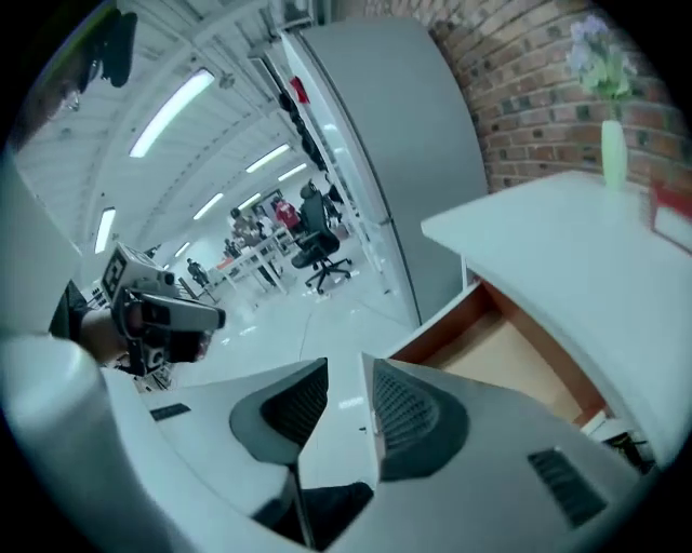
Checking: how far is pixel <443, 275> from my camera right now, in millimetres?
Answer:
about 759 millimetres
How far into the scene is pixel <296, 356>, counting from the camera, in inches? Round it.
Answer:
about 50 inches
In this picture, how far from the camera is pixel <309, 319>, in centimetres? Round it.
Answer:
about 162 centimetres
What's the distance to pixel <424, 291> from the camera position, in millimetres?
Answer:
about 788 millimetres
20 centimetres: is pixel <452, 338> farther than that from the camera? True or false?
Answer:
true
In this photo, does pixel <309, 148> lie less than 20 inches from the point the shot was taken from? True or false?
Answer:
false
